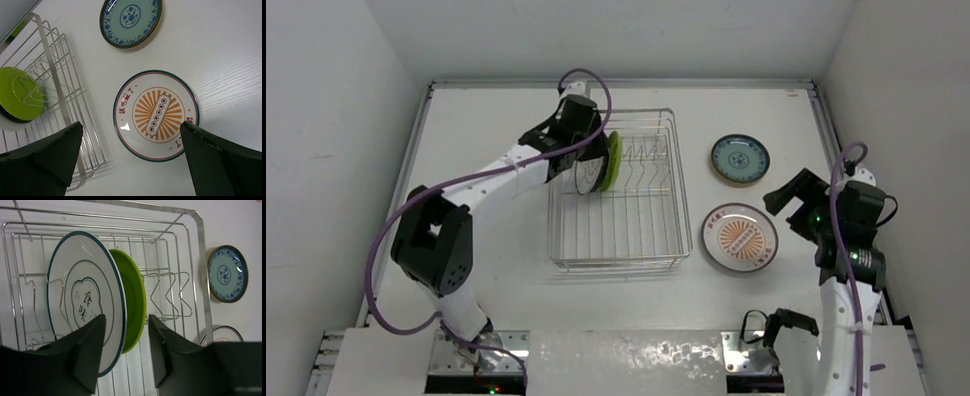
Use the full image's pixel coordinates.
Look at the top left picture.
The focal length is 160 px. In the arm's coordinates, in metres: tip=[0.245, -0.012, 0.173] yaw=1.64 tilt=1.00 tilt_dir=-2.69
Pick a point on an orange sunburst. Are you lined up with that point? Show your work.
Orange sunburst: at (172, 116)
Where the gripper would land if lowered vertically: (175, 115)
Error right in the image ≈ -0.005 m
Error up in the image ≈ -0.002 m
Image right, in the arm's axes = (cos(yaw), sin(yaw)) = (cos(1.64), sin(1.64)) = (-0.069, 0.998)
Image up, in the arm's axes = (-sin(yaw), cos(yaw)) = (-0.998, -0.069)
Move = error right × image right + error up × image up = -0.005 × (-0.069, 0.998) + (-0.002) × (-0.998, -0.069) = (0.002, -0.005) m
New position = tip + move = (0.245, -0.012) + (0.002, -0.005) = (0.247, -0.017) m
Length of the move = √(0.002² + (-0.005)²) = 0.005 m
Lined up (within 0.02 m)? 0.005 < 0.02, so yes
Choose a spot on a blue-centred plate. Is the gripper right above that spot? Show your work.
Blue-centred plate: at (131, 21)
Where the gripper would land if lowered vertically: (175, 115)
Error right in the image ≈ -0.089 m
Error up in the image ≈ 0.205 m
Image right, in the arm's axes = (cos(yaw), sin(yaw)) = (cos(1.64), sin(1.64)) = (-0.069, 0.998)
Image up, in the arm's axes = (-sin(yaw), cos(yaw)) = (-0.998, -0.069)
Move = error right × image right + error up × image up = -0.089 × (-0.069, 0.998) + 0.205 × (-0.998, -0.069) = (-0.198, -0.103) m
New position = tip + move = (0.245, -0.012) + (-0.198, -0.103) = (0.047, -0.115) m
Length of the move = √((-0.198)² + (-0.103)²) = 0.223 m
Lined up (within 0.02 m)? 0.223 ≥ 0.02, so no
